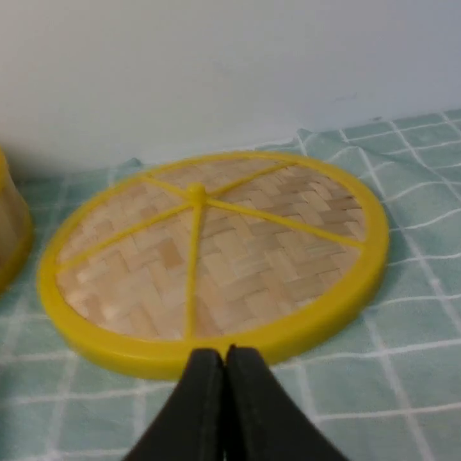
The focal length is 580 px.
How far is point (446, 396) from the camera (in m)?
0.293
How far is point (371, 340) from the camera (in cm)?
33.3
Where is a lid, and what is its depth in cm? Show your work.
Position in the image: (210, 248)
Edge pixels: (41, 290), (386, 235)
Apparent size = sqrt((386 - 41)^2 + (290 - 235)^2) = 349 px
Real size: about 24.2 cm
Depth = focal length * real size / apparent size = 580 * 24.2 / 349 = 40.2 cm
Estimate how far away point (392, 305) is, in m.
0.353
